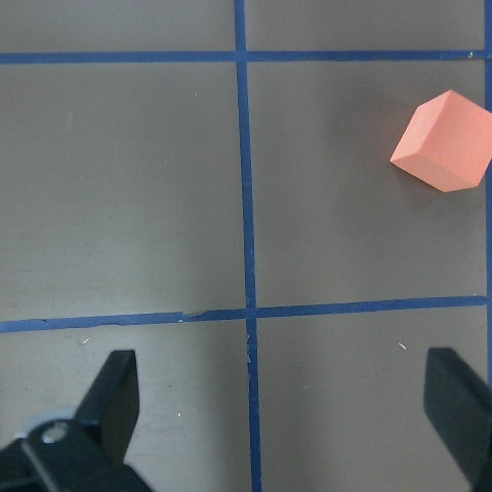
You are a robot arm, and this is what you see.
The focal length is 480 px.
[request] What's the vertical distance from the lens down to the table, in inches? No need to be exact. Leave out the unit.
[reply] 18
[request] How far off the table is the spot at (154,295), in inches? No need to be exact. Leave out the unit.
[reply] 0
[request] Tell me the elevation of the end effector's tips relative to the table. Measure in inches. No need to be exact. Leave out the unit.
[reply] 11
